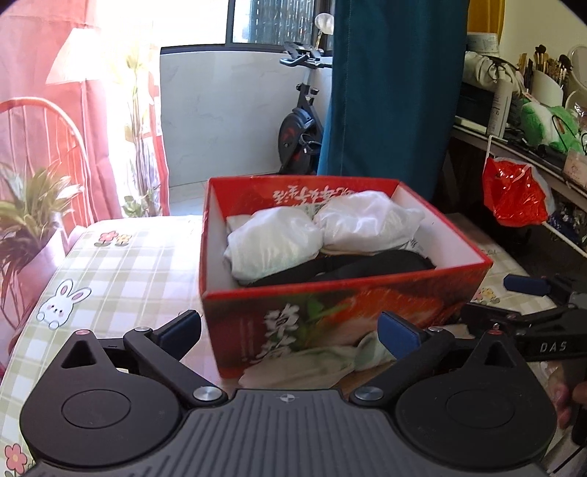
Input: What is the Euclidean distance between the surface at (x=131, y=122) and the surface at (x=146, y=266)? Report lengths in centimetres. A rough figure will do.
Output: 50
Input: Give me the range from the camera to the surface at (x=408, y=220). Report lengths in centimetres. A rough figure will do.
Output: 33
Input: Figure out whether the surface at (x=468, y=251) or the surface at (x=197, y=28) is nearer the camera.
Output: surface at (x=468, y=251)
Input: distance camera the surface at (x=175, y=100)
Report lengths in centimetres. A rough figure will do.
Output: 157
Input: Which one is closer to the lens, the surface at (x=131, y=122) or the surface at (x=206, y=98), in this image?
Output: surface at (x=131, y=122)
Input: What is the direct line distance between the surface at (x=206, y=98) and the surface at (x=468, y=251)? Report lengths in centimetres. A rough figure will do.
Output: 189
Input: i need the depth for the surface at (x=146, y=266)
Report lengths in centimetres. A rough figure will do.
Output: 39
